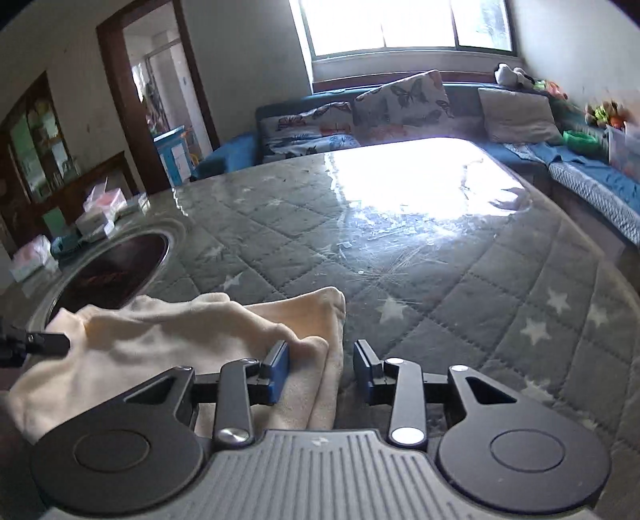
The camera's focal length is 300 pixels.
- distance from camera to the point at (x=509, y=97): 1.43 m
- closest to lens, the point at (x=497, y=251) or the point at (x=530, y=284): the point at (x=530, y=284)
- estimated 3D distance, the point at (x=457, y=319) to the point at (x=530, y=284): 0.07 m
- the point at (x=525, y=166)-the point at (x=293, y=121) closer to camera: the point at (x=525, y=166)
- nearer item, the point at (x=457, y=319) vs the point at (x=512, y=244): the point at (x=457, y=319)
